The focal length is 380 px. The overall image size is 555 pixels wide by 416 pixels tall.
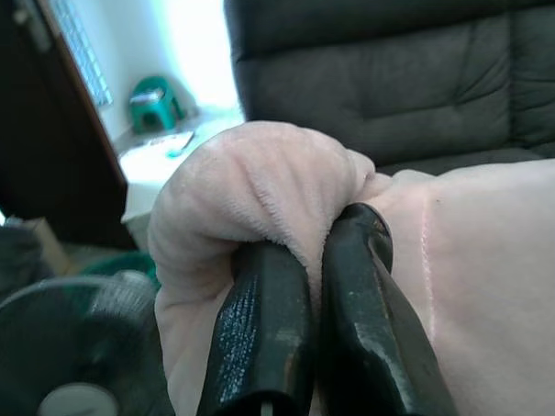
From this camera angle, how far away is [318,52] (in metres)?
0.906

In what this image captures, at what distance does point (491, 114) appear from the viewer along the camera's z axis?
0.919 metres

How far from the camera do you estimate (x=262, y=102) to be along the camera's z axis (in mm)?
927

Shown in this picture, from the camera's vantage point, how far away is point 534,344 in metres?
0.085

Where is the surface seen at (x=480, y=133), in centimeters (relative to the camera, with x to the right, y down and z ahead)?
(50.3, -18.5, 91.8)

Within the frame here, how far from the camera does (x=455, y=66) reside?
898 millimetres

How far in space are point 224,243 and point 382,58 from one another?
930 millimetres

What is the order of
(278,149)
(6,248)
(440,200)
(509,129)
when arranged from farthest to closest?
(509,129), (6,248), (440,200), (278,149)

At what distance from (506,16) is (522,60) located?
11.3 cm

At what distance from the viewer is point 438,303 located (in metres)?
0.095

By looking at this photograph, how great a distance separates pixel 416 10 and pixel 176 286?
3.186 feet

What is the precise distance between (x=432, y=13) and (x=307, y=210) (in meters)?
0.992

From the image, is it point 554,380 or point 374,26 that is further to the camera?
point 374,26

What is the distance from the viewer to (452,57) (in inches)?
35.26

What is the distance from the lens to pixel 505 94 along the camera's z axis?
0.919 meters

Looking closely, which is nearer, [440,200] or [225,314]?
[225,314]

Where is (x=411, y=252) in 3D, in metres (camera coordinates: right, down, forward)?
(0.037, 0.012, 0.103)

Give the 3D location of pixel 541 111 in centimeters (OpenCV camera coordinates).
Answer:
(65.2, -23.8, 91.1)

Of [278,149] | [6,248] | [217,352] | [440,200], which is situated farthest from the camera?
[6,248]

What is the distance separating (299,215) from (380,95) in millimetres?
905

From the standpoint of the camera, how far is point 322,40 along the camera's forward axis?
2.956 ft

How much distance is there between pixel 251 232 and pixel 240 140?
22 mm
